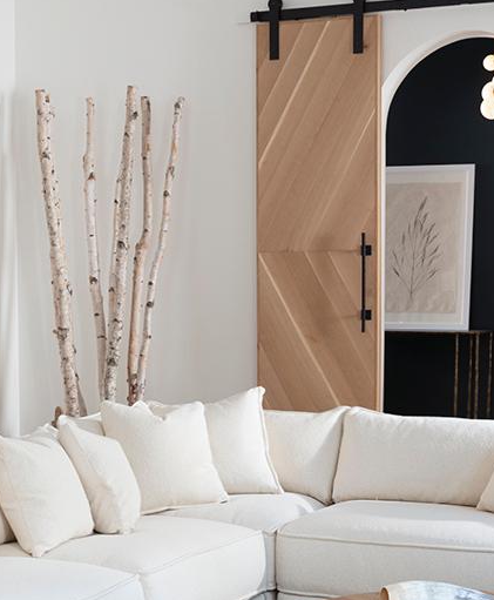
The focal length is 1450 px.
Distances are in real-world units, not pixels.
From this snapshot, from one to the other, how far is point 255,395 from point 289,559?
93cm

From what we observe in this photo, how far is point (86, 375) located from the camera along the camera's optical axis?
770cm

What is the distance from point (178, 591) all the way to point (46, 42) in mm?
4049

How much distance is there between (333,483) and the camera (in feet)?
19.2

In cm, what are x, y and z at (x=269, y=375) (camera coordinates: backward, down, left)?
(-723, 37, -11)

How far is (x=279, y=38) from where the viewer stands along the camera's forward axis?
722 centimetres

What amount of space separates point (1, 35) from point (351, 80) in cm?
193

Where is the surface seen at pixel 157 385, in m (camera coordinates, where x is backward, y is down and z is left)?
(-7.56, 0.45, 0.47)

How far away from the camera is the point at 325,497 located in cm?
586

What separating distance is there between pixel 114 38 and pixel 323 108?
4.02ft

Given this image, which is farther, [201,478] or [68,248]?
[68,248]

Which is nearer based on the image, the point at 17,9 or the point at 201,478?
the point at 201,478

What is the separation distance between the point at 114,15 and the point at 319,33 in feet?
3.77

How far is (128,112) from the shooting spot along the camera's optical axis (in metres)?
7.21

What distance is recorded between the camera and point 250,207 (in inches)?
290

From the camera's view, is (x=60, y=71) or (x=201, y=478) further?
(x=60, y=71)

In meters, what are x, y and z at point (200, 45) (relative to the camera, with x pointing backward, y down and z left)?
(-7.43, -1.28, 0.24)

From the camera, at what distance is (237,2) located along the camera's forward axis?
24.1ft

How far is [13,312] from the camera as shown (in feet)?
25.4

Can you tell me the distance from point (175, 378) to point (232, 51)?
1.68 m

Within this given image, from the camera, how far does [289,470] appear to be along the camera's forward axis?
5.90m
